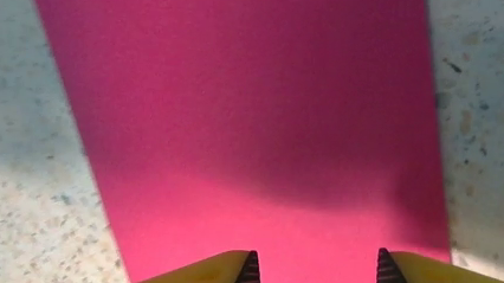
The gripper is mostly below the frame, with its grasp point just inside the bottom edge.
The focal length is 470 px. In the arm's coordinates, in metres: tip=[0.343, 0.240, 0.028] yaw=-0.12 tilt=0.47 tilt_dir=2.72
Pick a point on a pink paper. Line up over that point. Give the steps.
Pink paper: pixel (232, 7)
Where the gripper would land: (351, 226)
Offset right in the picture ≈ -0.028 m
Offset up in the picture ≈ 0.049 m
Picture right, in the arm's axes = (cos(yaw), sin(yaw)) = (cos(-0.12), sin(-0.12)) = (0.993, -0.120)
Picture up, in the arm's axes = (-sin(yaw), cos(yaw)) = (0.120, 0.993)
Move = offset right × picture right + offset up × picture up = -0.028 × (0.993, -0.120) + 0.049 × (0.120, 0.993) = (-0.022, 0.052) m
Target = tip + move = (0.343, 0.240) + (-0.022, 0.052) = (0.321, 0.292) m
Distance to move = √((-0.022)² + 0.052²) = 0.056 m
Lined up already (within 0.02 m)? 0.056 ≥ 0.02, so no
